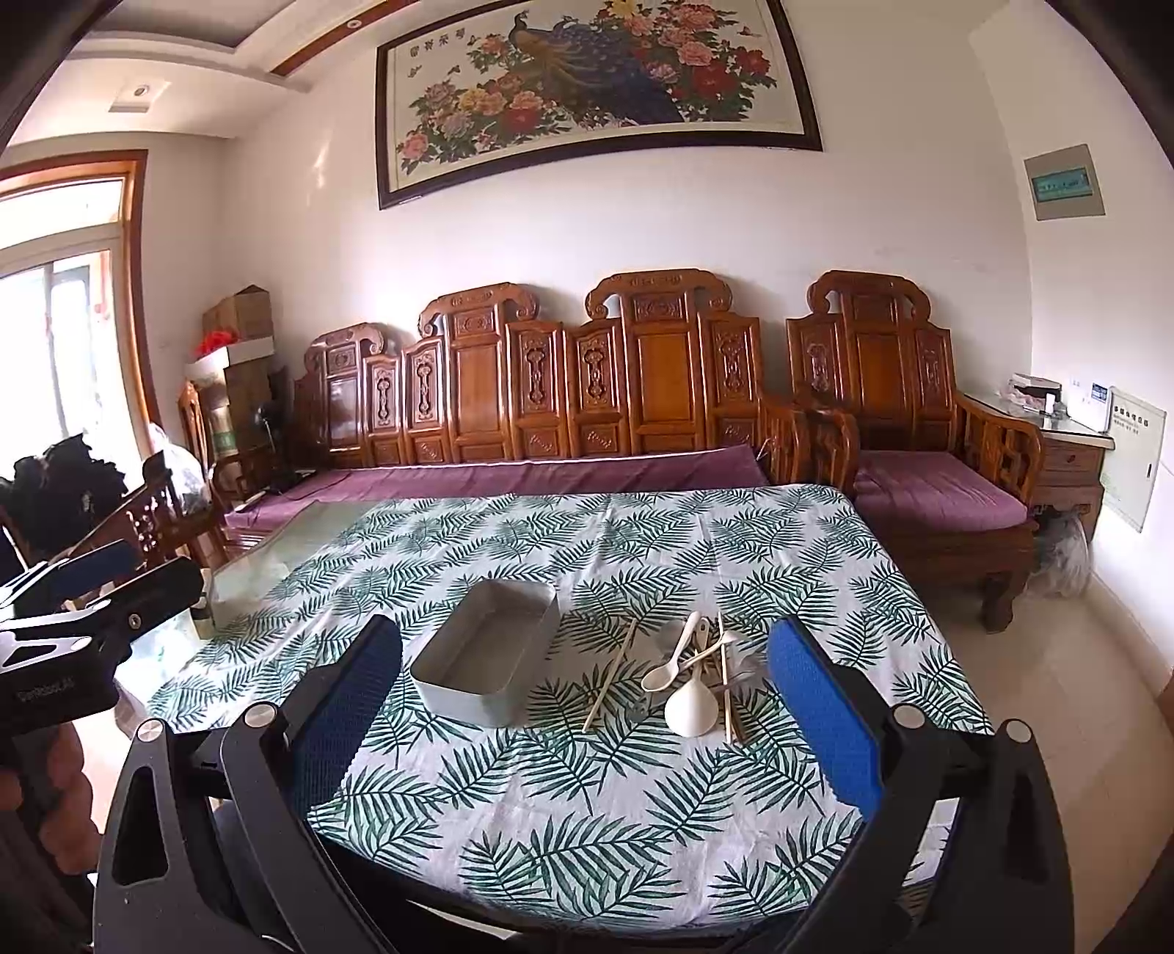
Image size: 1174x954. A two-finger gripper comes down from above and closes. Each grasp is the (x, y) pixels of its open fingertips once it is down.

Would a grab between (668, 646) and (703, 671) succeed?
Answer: Yes

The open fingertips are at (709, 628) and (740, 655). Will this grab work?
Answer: No

